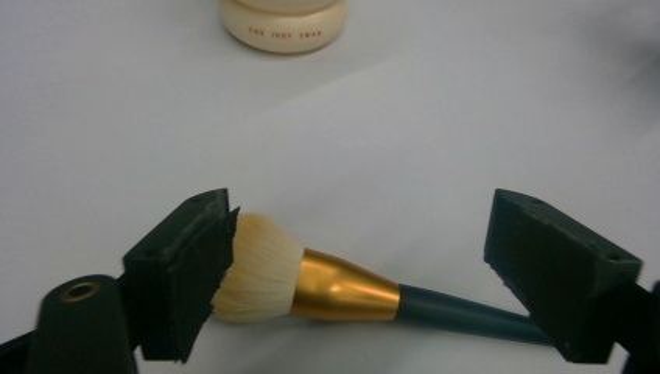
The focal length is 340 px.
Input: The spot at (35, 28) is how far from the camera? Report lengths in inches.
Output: 10.3in.
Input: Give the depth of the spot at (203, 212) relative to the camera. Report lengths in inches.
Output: 3.2in.
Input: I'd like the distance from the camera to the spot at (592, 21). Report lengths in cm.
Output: 34.5cm.
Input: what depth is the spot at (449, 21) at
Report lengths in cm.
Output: 32.2cm.
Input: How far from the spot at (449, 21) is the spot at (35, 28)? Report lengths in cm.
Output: 35.0cm.
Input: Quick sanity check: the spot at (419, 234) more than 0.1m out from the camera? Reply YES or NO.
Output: YES.
